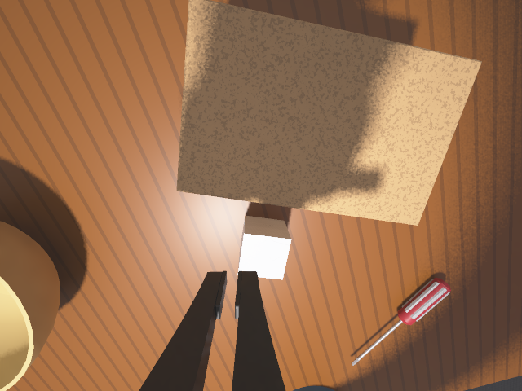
Out of the block seen at [264, 247] and the screwdriver, the TCP is closer to the block.
Relative to the end effector, pixel [14, 47] falls on the left.
The move that takes the tool tip to the box seen at [314, 114], in its own frame, is 3.7 centimeters to the right, 7.3 centimeters up and 1.0 centimeters forward.
For the TCP to aim directly at pixel [49, 153], the required in-plane correction is 15.1 centimeters to the left and 4.9 centimeters up.
Measured at the fingertips, my distance to pixel [99, 56] is 18.0 centimeters.
Pixel [49, 153] sits 17.6 centimeters from the camera.
